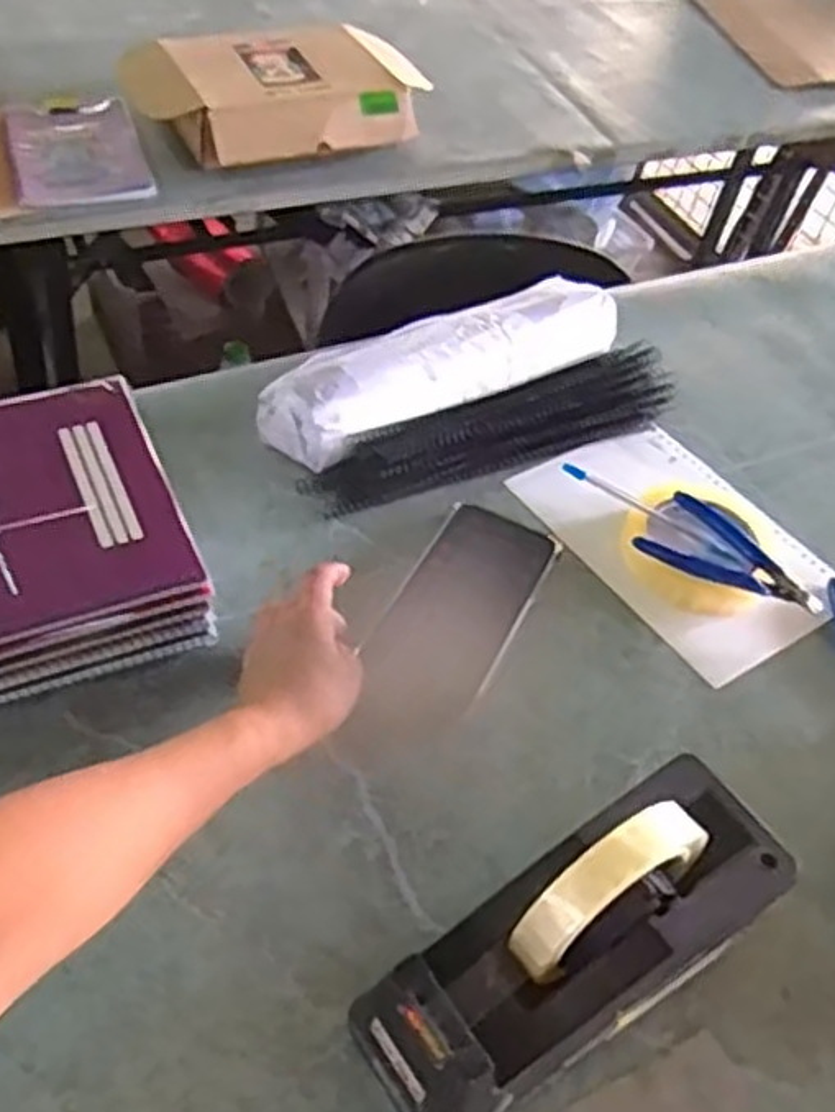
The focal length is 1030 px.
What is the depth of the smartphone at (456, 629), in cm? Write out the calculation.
Edge pixels: (505, 517), (389, 727)
Physical size parallel to the image plane ≈ 15.5 cm
Apparent size = √((505 - 389)² + (727 - 517)²) = 240 px
Distance from the camera = focal length × physical size / apparent size = 1030 × 15.5 / 240 = 66.5 cm
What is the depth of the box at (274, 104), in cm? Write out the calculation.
Edge pixels: (135, 110), (431, 82)
Physical size parallel to the image plane ≈ 37.6 cm
Apparent size = √((431 - 135)² + (110 - 82)²) = 297 px
Distance from the camera = focal length × physical size / apparent size = 1030 × 37.6 / 297 = 130.4 cm
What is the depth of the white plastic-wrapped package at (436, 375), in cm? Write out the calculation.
Edge pixels: (259, 436), (609, 291)
Physical size parallel to the image plane ≈ 29.9 cm
Apparent size = √((609 - 259)² + (436 - 291)²) = 379 px
Distance from the camera = focal length × physical size / apparent size = 1030 × 29.9 / 379 = 81.3 cm
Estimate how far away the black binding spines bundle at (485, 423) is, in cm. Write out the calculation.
Edge pixels: (307, 494), (667, 373)
Physical size parallel to the image plane ≈ 29.6 cm
Apparent size = √((667 - 307)² + (494 - 373)²) = 380 px
Distance from the camera = focal length × physical size / apparent size = 1030 × 29.6 / 380 = 80.2 cm
